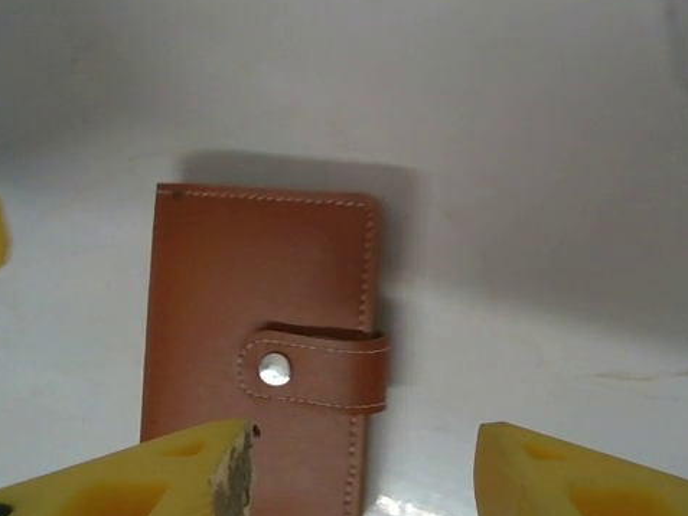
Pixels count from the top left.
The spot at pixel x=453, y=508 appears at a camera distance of 7 in.
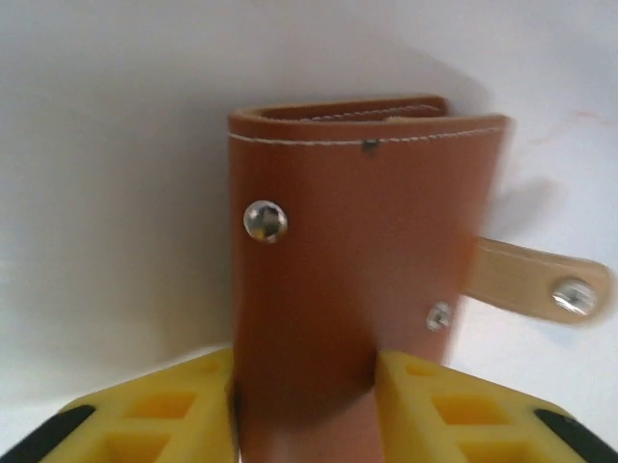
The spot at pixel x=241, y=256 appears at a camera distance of 3 in.
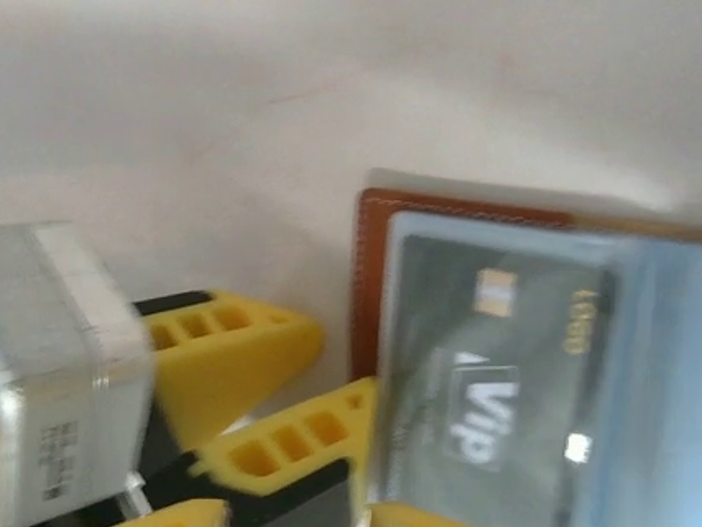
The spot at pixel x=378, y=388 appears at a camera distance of 7 in.
